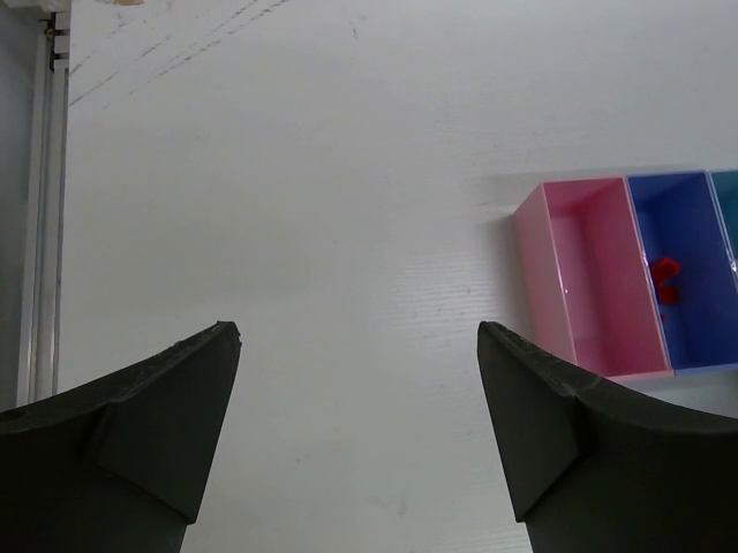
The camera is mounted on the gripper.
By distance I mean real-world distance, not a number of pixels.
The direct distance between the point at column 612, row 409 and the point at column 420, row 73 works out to 465 mm.
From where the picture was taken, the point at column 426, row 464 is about 383 mm away.
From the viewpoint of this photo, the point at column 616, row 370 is 400 mm away.
